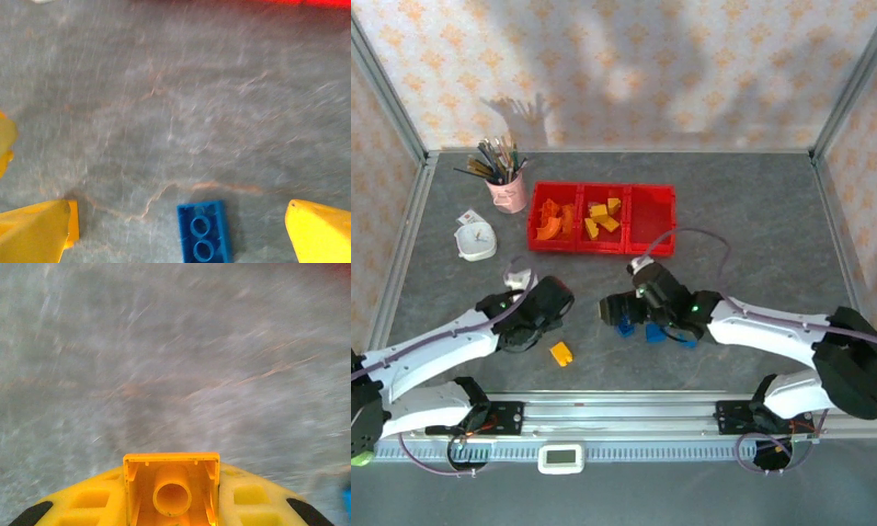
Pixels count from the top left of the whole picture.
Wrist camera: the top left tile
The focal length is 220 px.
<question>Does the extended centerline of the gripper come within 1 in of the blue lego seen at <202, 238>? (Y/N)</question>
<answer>N</answer>
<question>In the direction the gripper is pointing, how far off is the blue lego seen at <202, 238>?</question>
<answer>1.4 in</answer>
